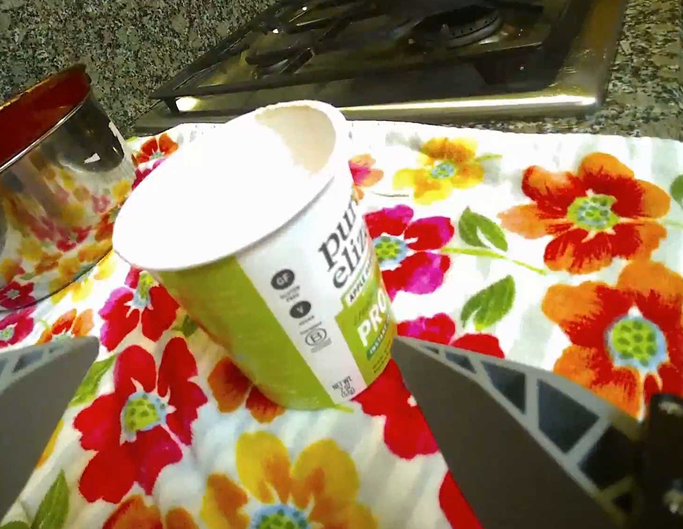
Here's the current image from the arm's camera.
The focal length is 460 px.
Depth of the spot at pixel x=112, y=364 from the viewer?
23.3 centimeters
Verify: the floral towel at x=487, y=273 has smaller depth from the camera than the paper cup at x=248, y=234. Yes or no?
no
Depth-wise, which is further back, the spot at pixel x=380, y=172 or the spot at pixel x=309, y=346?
the spot at pixel x=380, y=172
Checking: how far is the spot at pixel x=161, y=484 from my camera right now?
17.0 centimeters
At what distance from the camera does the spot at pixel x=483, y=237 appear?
21.8 centimeters
